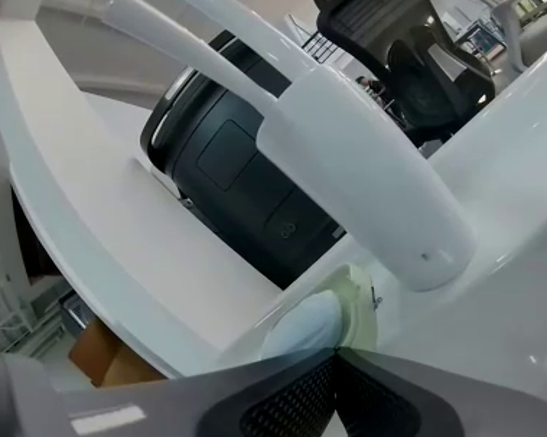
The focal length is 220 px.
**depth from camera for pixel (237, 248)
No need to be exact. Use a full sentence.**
Pixel (237, 248) has a depth from the camera of 25 inches.

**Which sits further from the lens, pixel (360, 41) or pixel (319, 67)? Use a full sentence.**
Of pixel (319, 67) and pixel (360, 41), the more remote from the camera is pixel (360, 41).

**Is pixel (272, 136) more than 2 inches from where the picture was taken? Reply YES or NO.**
YES.

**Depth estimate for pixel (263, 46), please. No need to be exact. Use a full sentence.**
Pixel (263, 46) appears at a camera distance of 4 inches.

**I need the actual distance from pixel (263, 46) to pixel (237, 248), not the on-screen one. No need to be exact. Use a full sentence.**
distance from pixel (263, 46) to pixel (237, 248) is roughly 23 inches

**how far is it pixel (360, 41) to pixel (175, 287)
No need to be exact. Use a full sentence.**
Measured point to point, pixel (360, 41) and pixel (175, 287) are 37 inches apart.

